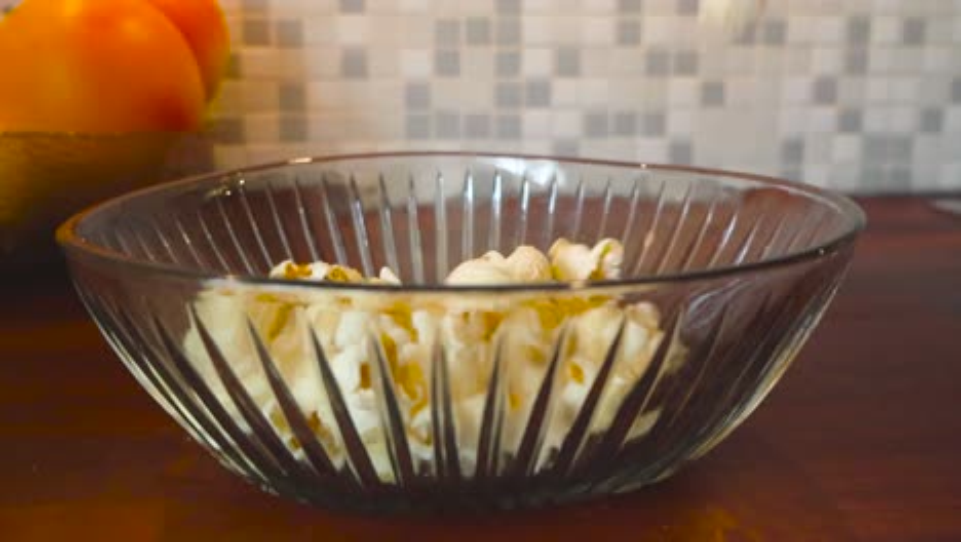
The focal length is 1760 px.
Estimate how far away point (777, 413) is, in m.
0.523
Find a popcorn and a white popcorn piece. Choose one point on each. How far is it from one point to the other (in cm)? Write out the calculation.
Popcorn: pixel (417, 345), depth ≈ 42.3 cm
White popcorn piece: pixel (586, 259), depth ≈ 52.1 cm
Difference across the image ≈ 5.1 cm
Depth difference = 52.1 − 42.3 = 9.8 cm
Total distance = √(difference across the image² + depth difference²) = √(5.1² + 9.8²) = 11.0 cm
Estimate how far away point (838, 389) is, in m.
0.543
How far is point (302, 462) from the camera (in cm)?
44.8
